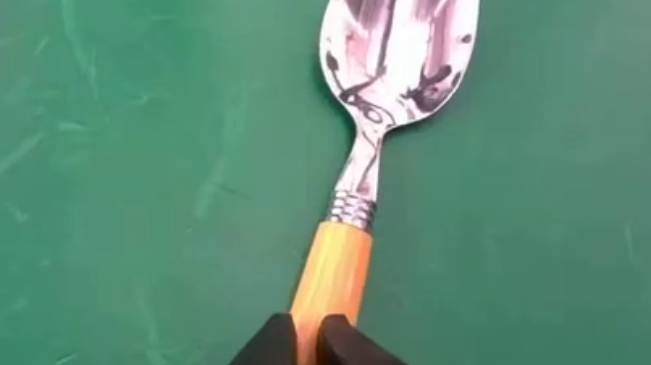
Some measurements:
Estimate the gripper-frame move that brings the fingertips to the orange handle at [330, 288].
right by 0.5 centimeters, then up by 0.9 centimeters, then forward by 0.6 centimeters
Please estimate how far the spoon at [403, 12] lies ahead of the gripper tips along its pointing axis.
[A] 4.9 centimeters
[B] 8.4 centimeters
A
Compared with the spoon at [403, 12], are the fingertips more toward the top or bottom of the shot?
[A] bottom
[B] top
A
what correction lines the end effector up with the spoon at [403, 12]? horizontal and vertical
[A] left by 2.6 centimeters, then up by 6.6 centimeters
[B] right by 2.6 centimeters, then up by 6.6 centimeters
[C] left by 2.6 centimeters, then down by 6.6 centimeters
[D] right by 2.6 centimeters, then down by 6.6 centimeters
B
